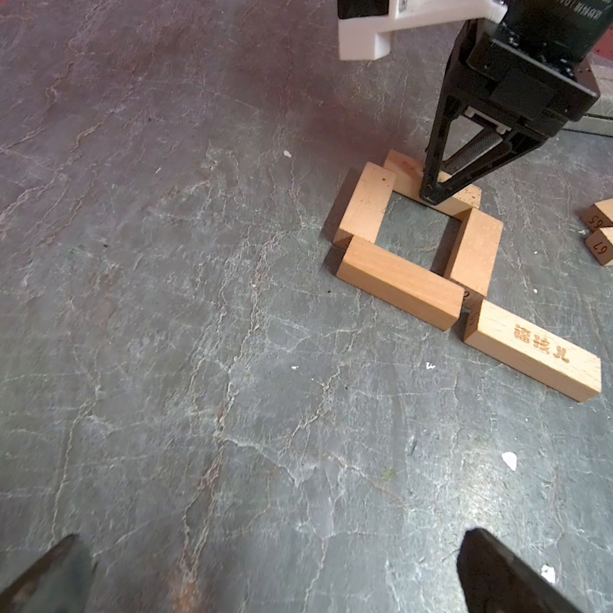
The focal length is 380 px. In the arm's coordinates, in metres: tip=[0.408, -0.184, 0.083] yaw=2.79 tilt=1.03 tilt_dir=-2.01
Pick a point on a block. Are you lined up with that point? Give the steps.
Block: pixel (500, 334)
Spot straight below the gripper: (250, 565)
Gap right in the image: about 0.143 m
Gap up in the image: about 0.111 m
Image right, in the arm's axes = (cos(yaw), sin(yaw)) = (cos(2.79), sin(2.79)) = (-0.939, 0.344)
Image up, in the arm's axes = (-sin(yaw), cos(yaw)) = (-0.344, -0.939)
Move = gap right * image right + gap up * image up = 0.143 * (-0.939, 0.344) + 0.111 * (-0.344, -0.939) = (-0.172, -0.055) m
New position = tip + move = (0.408, -0.184) + (-0.172, -0.055) = (0.236, -0.239) m
Length of the move = sqrt((-0.172)^2 + (-0.055)^2) = 0.181 m
Lined up (within 0.02 m)? 0.181 >= 0.02, so no
